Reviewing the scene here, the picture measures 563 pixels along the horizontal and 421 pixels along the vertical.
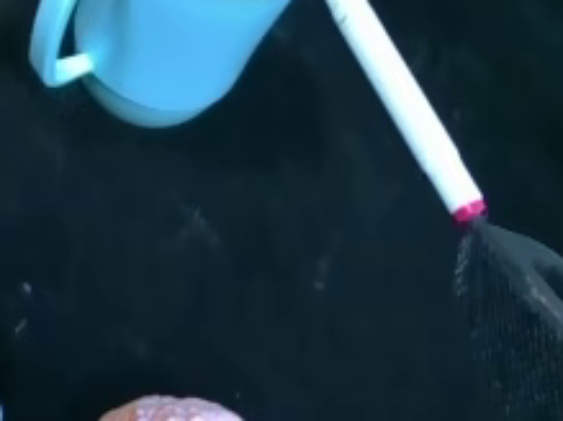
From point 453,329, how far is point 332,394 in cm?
7.0

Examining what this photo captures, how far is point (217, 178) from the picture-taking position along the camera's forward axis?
1.203 feet

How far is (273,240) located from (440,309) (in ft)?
0.262

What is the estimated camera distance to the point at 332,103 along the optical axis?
417mm

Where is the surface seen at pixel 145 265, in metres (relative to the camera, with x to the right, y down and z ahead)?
(-0.055, 0.022, 0.332)

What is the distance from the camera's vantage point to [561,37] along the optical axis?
1.687ft

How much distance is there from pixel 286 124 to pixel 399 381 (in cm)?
12.6

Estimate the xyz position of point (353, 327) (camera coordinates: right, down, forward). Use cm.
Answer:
(2.8, 4.9, 35.9)

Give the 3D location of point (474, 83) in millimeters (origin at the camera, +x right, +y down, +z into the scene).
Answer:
(94, -63, 467)

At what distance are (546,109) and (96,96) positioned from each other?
0.246m

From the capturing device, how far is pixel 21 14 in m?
0.365

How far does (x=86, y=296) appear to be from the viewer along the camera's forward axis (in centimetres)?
31.4

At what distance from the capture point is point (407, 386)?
356 millimetres

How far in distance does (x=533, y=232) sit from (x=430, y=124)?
7.4cm

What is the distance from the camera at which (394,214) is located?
15.73 inches

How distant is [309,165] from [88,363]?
0.473ft

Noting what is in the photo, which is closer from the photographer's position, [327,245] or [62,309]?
[62,309]

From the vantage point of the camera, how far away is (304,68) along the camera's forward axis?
1.383 ft

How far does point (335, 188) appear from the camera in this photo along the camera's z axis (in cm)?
39.2
